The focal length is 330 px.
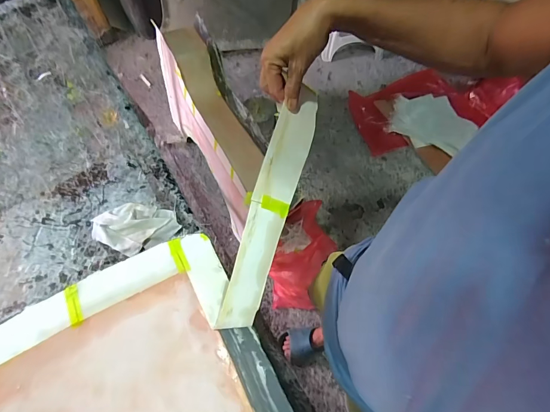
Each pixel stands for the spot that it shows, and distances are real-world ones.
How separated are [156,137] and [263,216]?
1.205m

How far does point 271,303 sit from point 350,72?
131.9 centimetres

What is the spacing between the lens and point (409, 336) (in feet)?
0.981

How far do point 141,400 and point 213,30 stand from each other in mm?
1736

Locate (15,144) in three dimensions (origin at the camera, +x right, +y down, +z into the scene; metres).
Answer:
(-0.601, -0.144, 0.762)

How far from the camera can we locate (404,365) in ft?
1.022

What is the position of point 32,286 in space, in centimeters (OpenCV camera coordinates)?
(-47.4, 15.8, 64.4)

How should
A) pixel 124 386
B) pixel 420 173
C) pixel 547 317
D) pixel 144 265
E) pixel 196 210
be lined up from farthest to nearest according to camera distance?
pixel 420 173 > pixel 196 210 > pixel 144 265 > pixel 124 386 > pixel 547 317

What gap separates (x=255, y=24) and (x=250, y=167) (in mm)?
1017

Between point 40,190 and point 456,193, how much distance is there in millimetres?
800

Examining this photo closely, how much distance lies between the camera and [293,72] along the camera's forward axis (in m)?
0.420

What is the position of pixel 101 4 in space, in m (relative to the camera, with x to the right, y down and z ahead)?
(-0.883, -1.030, 1.687)

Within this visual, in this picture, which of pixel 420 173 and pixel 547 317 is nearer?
pixel 547 317

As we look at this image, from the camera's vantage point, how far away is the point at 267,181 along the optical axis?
0.455 metres

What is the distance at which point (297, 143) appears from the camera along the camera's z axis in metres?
0.468

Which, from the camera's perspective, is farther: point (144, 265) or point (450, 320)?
point (144, 265)

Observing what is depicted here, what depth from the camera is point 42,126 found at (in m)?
0.781

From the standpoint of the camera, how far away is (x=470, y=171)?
0.249 m

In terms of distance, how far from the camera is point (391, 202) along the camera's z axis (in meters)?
1.496

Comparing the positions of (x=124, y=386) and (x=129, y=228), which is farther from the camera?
(x=129, y=228)

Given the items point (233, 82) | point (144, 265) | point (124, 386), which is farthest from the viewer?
point (233, 82)

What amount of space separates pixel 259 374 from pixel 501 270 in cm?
33.0

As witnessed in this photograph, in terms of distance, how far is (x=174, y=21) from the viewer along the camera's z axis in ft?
5.426
